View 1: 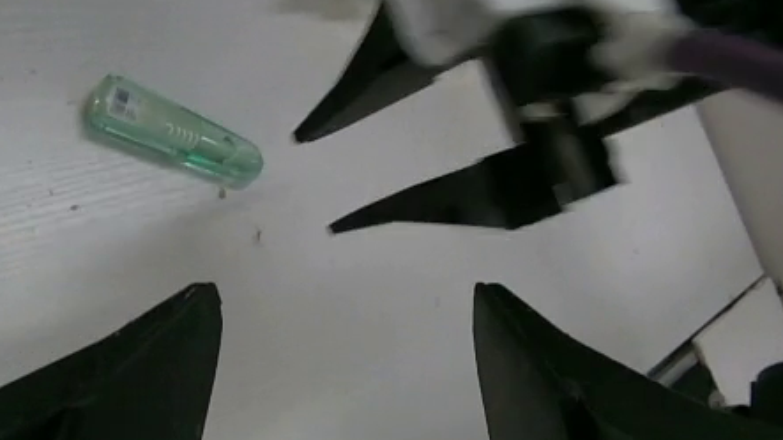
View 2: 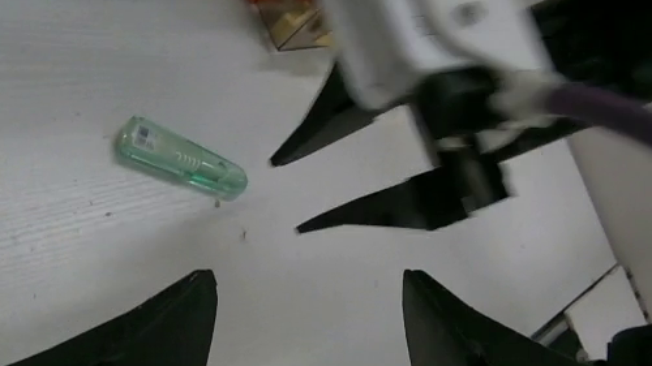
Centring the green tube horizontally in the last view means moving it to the right.
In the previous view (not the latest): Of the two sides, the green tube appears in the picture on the left.
